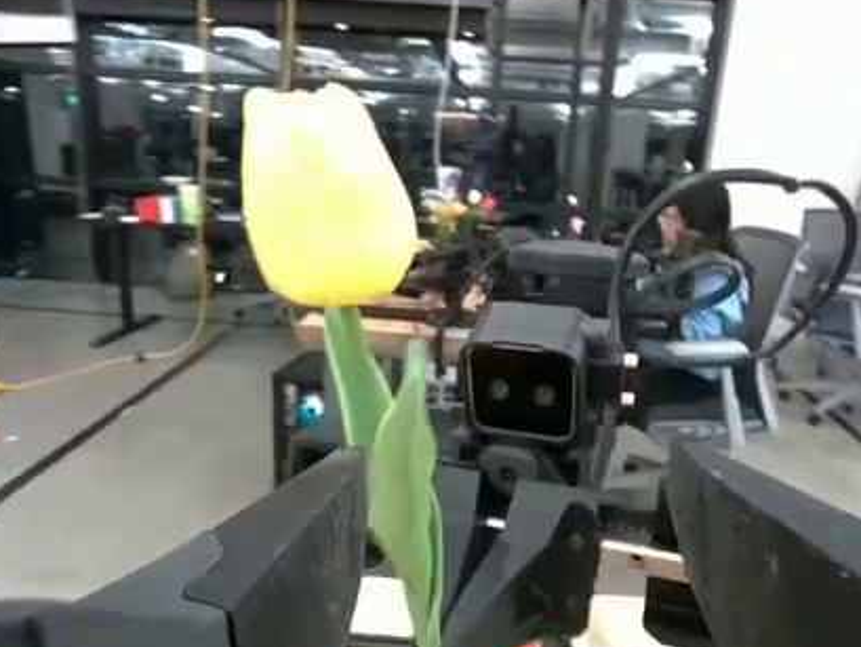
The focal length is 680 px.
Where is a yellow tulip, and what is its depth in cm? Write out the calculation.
Position in the image: (329, 216)
Edge pixels: (322, 89), (334, 304)
Apparent span = sqrt((334 - 322)^2 + (304 - 89)^2) = 215 px
Physical span: about 4.1 cm
Depth = focal length * physical span / apparent span = 680 * 4.1 / 215 = 13.0 cm
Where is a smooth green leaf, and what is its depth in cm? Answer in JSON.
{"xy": [358, 378], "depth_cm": 16.2}
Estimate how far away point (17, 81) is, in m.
4.691
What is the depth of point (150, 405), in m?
3.314
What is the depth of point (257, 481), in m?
2.685
